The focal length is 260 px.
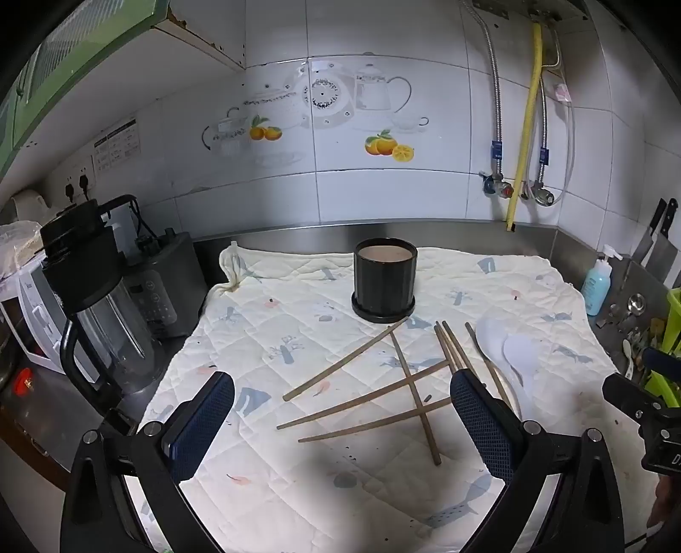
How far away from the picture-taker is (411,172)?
19.12 inches

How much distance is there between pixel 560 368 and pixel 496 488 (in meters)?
0.23

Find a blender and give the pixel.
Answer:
(98, 294)

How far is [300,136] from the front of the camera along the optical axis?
43.9cm

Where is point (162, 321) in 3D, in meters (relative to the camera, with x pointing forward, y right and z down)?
(0.393, -0.324, 0.048)

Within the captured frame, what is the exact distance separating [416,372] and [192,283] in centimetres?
42.3

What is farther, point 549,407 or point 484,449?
point 549,407

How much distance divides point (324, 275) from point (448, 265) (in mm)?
273

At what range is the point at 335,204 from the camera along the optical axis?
20.53 inches

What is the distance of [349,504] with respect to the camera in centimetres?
19.7

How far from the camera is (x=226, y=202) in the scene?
1.652ft

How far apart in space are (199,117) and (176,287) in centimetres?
35.4

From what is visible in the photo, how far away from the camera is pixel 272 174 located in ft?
1.57

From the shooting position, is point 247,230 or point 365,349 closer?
point 365,349

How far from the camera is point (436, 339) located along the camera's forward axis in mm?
390

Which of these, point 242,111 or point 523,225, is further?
point 523,225

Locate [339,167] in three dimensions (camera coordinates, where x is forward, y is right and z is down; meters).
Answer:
(0.480, -0.004, -0.255)

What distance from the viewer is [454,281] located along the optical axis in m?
0.52
